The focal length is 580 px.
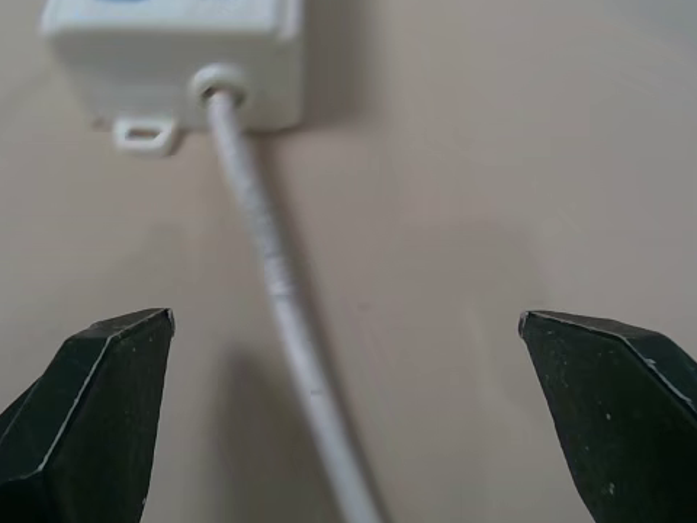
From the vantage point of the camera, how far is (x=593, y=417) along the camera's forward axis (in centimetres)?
8.4

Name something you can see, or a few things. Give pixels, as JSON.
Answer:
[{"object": "cord", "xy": [289, 346]}]

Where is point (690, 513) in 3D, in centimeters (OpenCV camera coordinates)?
(3.9, 2.9, 6.7)

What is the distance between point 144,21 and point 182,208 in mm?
47

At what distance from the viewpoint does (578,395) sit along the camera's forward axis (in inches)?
3.46

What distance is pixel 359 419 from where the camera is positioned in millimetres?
131

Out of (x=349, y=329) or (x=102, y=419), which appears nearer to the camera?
(x=102, y=419)

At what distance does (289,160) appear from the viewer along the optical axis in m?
0.159

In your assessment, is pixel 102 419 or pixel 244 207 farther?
pixel 244 207

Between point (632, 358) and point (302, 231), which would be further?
point (302, 231)

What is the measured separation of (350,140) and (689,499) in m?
0.122

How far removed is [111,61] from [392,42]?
8.9 cm

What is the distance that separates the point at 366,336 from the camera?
141 millimetres

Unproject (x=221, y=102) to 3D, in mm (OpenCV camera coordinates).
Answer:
(-33, -41, 146)

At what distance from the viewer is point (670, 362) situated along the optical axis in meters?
0.074

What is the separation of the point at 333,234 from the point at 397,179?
26mm

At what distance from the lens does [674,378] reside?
0.071 m

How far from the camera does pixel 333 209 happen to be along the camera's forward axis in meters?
0.154
